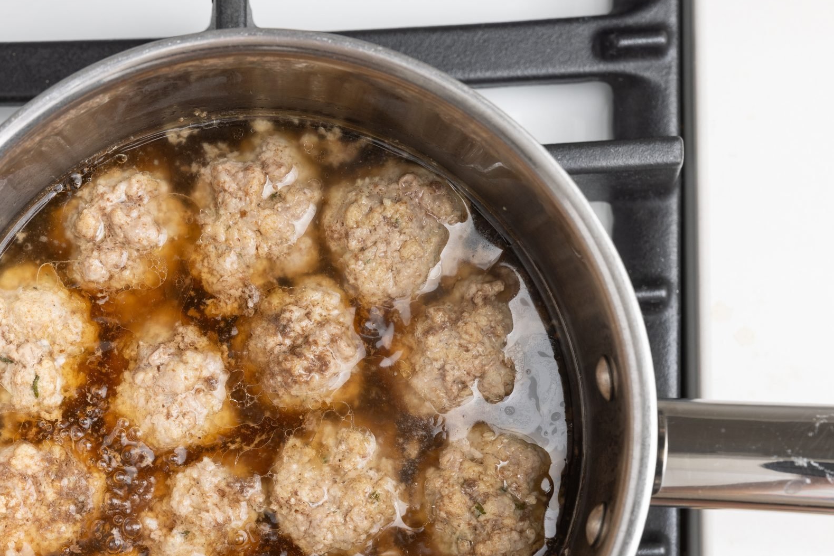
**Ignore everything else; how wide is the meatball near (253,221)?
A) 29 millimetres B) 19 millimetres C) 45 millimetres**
A

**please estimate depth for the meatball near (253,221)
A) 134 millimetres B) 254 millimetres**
B

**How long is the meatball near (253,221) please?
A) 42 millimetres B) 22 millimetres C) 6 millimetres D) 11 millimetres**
A

